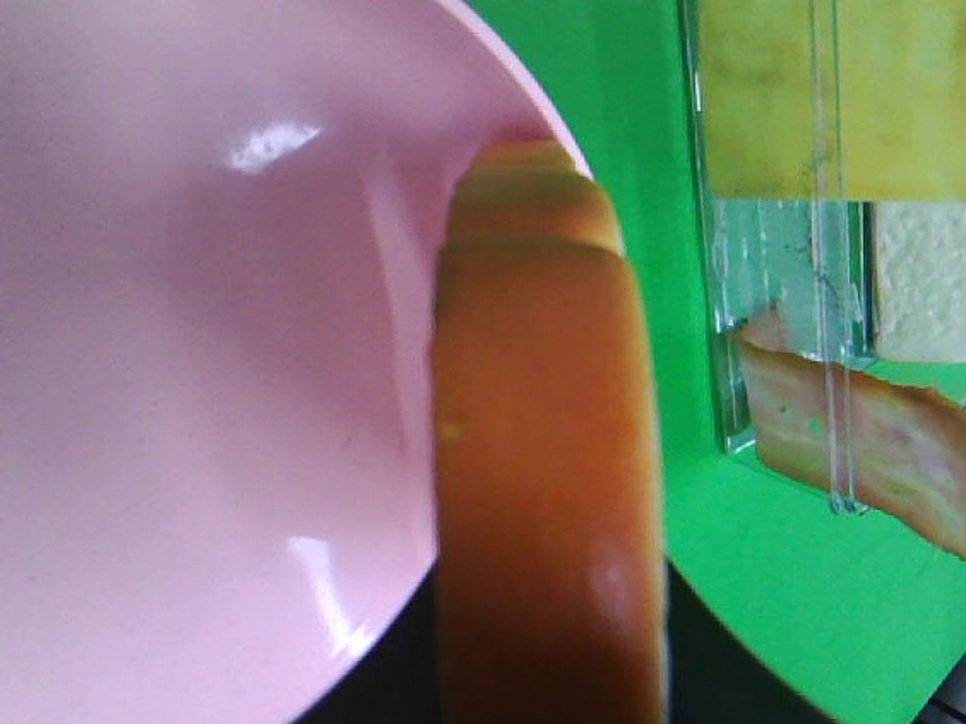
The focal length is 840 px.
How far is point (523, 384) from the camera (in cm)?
6.6
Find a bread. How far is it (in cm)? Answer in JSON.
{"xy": [545, 420], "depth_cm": 6.6}
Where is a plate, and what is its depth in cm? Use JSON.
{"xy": [230, 172], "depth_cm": 16.0}
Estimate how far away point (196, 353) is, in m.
0.161
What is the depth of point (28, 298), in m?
0.142
